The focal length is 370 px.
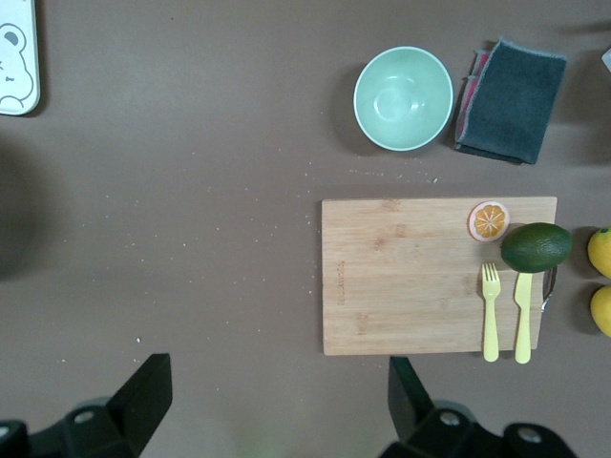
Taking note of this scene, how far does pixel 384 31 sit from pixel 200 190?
1.069 feet

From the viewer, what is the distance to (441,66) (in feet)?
1.420

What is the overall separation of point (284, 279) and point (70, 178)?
334mm

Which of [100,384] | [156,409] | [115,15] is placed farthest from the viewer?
[100,384]

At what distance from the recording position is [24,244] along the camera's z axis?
0.535 m

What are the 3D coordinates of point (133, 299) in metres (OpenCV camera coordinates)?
(-0.264, 0.104, 0.556)

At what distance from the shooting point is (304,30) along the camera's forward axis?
476mm

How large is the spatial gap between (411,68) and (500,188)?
21.2 centimetres

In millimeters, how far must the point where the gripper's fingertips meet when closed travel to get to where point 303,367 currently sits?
448

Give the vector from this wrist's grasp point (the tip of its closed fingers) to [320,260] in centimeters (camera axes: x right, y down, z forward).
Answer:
(2.9, -1.7, 37.9)

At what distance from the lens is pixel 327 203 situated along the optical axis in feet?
1.676

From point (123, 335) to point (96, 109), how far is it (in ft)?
1.101

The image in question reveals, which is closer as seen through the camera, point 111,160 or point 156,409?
point 156,409

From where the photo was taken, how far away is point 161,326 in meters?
0.567

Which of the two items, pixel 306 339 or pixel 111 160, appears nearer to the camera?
pixel 111 160

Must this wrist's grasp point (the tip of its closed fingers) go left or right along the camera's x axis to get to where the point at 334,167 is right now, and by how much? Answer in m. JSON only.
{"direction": "right", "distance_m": 0.048}

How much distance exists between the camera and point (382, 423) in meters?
0.607

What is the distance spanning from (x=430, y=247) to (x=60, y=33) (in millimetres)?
570

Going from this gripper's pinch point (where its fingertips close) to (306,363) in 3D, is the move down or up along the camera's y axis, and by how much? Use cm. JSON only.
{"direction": "down", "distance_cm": 14.9}

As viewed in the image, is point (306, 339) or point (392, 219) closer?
point (392, 219)

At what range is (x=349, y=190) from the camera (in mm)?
520

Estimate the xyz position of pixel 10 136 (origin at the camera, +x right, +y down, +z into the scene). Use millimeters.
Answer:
(-408, -129, 503)

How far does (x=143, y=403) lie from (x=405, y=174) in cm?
45.7

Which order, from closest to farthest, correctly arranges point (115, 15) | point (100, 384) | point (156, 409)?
1. point (156, 409)
2. point (115, 15)
3. point (100, 384)

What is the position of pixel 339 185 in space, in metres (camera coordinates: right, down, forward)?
(0.044, -0.063, 0.519)

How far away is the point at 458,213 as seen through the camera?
0.513 metres

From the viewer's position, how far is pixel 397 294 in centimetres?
53.9
